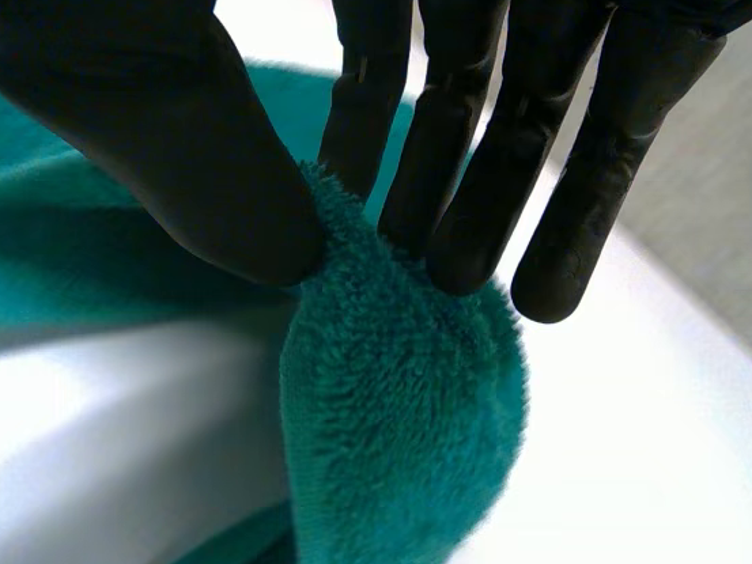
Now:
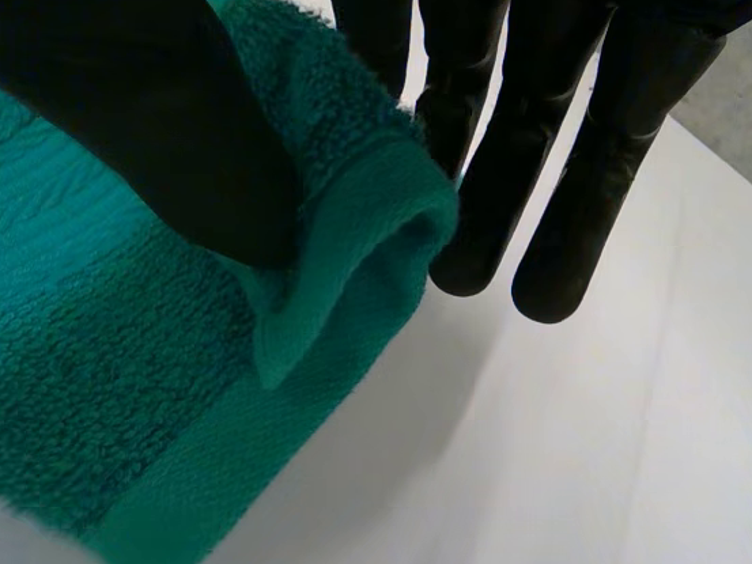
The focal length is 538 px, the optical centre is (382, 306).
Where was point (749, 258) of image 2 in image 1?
out of view
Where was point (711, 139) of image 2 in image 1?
out of view
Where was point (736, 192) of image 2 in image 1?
out of view
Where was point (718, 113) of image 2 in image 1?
out of view
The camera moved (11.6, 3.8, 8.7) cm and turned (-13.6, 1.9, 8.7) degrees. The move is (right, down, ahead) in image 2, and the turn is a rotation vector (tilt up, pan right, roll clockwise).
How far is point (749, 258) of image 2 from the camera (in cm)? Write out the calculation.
In image 1: out of view, so can't triangulate
Depth by eye ≈ 40.9 cm
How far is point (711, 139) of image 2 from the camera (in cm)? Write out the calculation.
In image 1: out of view, so can't triangulate
Depth by eye ≈ 53.4 cm
